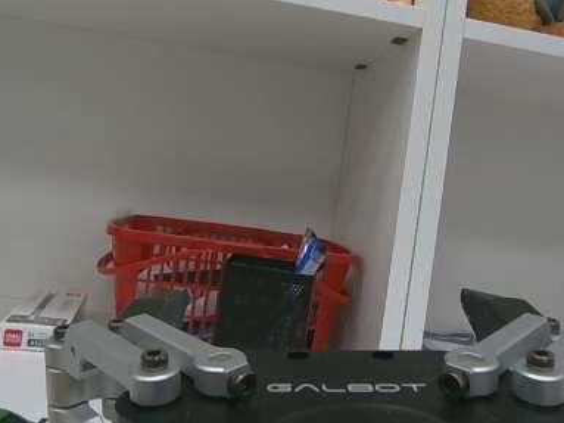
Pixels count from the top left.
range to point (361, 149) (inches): 25.5
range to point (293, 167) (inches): 28.8
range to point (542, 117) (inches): 30.3
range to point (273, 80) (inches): 28.3
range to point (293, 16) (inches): 20.3
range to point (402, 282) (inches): 19.9
